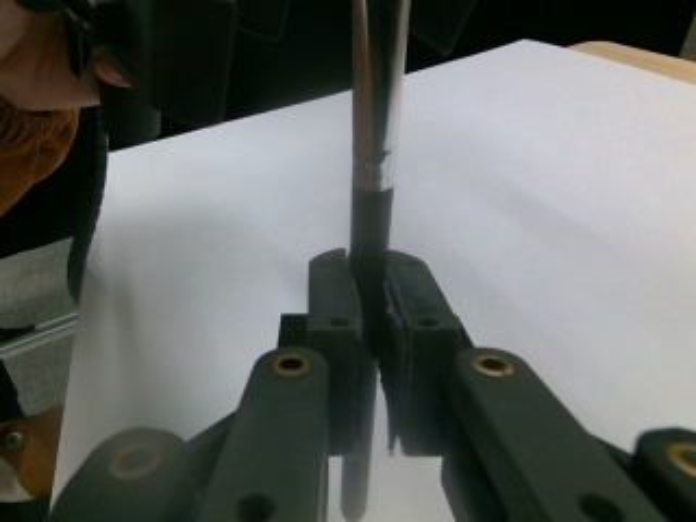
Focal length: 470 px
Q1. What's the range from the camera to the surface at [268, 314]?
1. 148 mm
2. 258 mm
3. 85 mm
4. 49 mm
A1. 2. 258 mm

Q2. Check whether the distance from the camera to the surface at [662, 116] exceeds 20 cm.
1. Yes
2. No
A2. 1. Yes

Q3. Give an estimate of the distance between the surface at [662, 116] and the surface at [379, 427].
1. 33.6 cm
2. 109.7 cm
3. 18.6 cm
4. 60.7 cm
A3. 1. 33.6 cm

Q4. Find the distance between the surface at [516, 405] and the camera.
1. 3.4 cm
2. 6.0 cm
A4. 2. 6.0 cm

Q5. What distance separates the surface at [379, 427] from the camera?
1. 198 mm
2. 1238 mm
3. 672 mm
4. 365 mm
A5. 1. 198 mm

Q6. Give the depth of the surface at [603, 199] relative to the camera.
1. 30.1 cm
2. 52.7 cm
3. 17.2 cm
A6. 1. 30.1 cm

